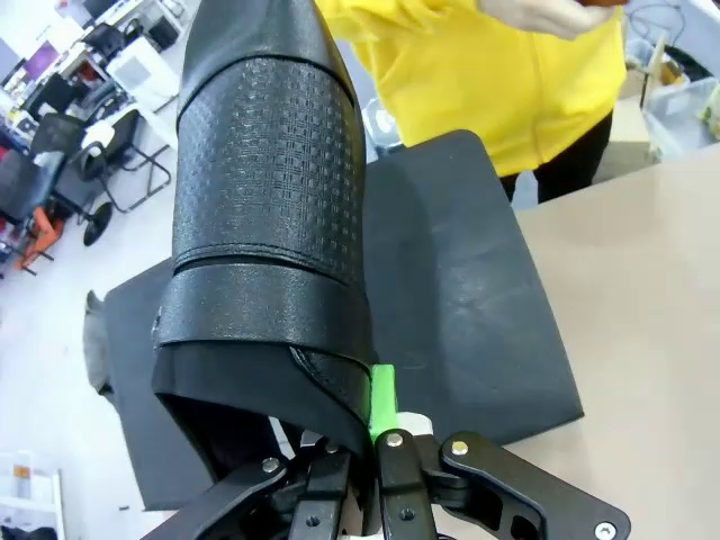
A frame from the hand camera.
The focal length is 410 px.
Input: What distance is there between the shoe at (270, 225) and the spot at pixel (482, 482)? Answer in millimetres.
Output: Approx. 82 millimetres
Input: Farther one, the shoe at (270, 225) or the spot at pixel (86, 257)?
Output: The spot at pixel (86, 257)
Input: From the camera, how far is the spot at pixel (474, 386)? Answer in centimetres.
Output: Approx. 28.6 centimetres
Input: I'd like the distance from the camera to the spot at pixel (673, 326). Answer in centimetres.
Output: Approx. 30.2 centimetres
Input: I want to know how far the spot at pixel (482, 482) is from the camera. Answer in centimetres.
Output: Approx. 8.6 centimetres
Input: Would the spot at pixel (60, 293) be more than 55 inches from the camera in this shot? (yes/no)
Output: Yes
